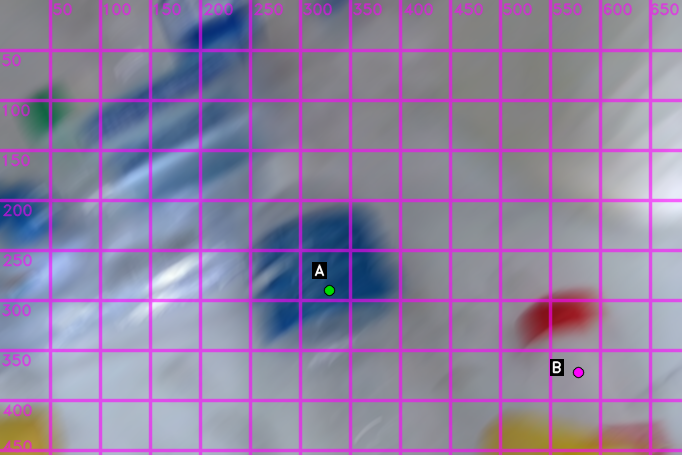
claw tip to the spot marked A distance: 16.1cm
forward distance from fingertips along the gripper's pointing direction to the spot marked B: 13.9cm
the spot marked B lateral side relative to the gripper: Right
